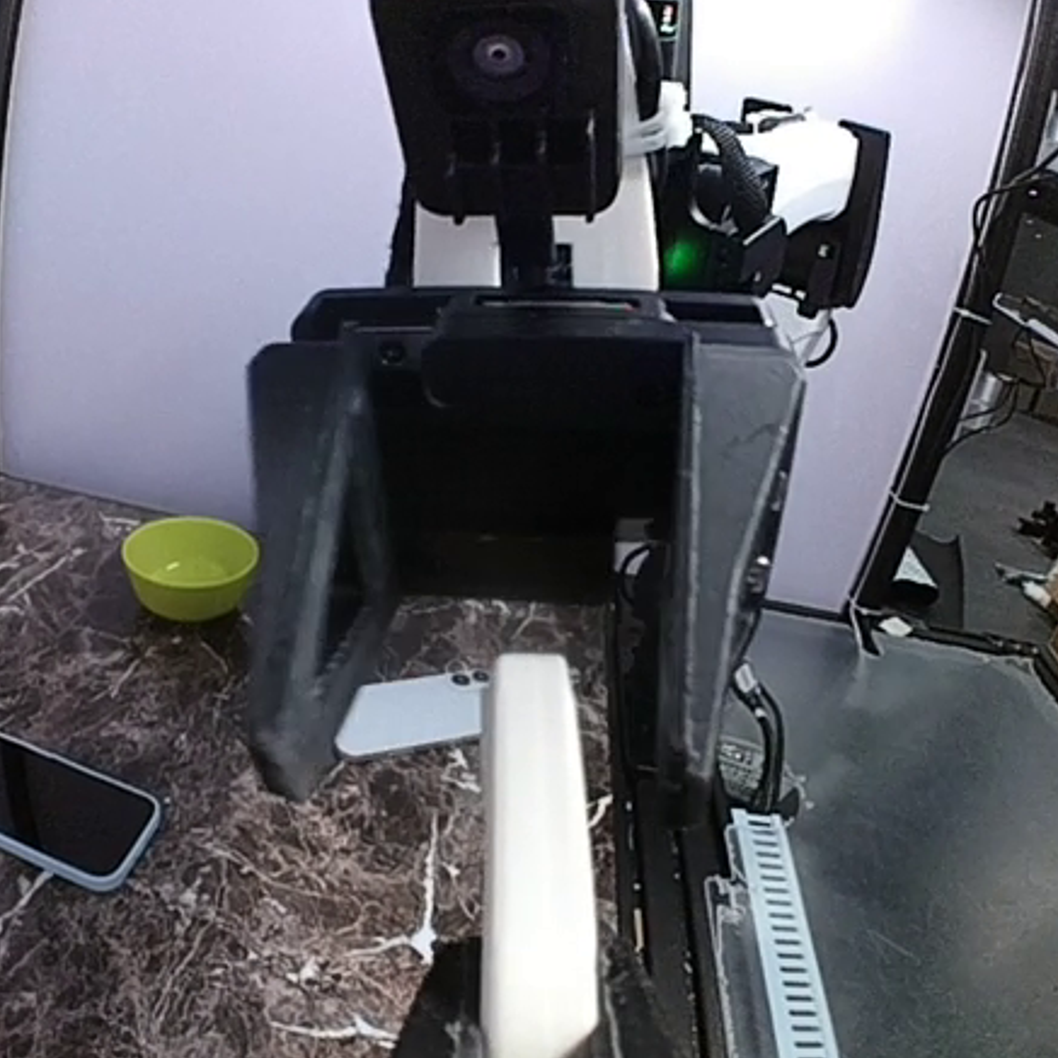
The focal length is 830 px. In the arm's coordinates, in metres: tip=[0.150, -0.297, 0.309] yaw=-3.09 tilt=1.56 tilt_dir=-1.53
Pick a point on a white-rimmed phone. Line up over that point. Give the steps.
White-rimmed phone: pixel (39, 807)
Going straight down, the gripper lands at: (538, 974)
Gap right in the image ≈ -0.235 m
Gap up in the image ≈ 0.248 m
Image right, in the arm's axes = (cos(yaw), sin(yaw)) = (cos(-3.09), sin(-3.09)) = (-0.999, -0.052)
Image up, in the arm's axes = (-sin(yaw), cos(yaw)) = (0.052, -0.999)
Move = gap right × image right + gap up × image up = -0.235 × (-0.999, -0.052) + 0.248 × (0.052, -0.999) = (0.248, -0.236) m
Target = tip + move = (0.150, -0.297) + (0.248, -0.236) = (0.398, -0.533) m
Distance to move = √(0.248² + (-0.236)²) = 0.342 m
Lined up before moving (within 0.02 m)? 0.342 ≥ 0.02, so no
